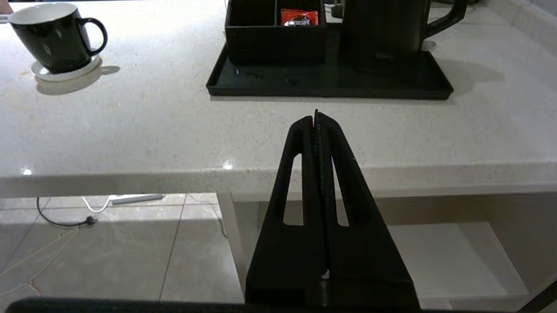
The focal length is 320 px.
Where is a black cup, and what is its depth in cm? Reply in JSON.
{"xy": [54, 35], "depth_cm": 45.6}
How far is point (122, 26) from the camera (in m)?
0.642
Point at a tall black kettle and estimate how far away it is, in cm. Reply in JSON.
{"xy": [390, 8], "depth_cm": 43.9}
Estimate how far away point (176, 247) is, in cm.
120.7
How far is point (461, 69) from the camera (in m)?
0.519
